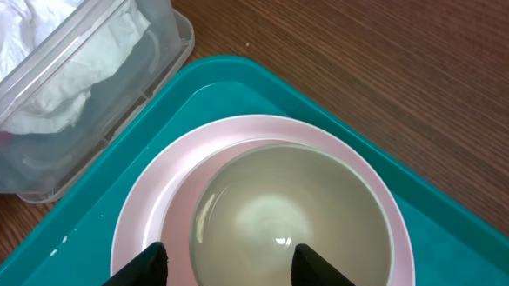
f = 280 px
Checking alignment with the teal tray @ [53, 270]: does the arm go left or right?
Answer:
left
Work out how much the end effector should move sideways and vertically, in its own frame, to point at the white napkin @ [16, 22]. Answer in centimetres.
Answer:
15.1 cm to the left, then 7.5 cm up
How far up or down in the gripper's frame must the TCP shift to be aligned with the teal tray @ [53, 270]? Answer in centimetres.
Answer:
8.9 cm down
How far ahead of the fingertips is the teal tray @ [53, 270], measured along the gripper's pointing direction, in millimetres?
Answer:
approx. 77 mm
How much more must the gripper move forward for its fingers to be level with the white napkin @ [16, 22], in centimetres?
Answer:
approx. 14.8 cm
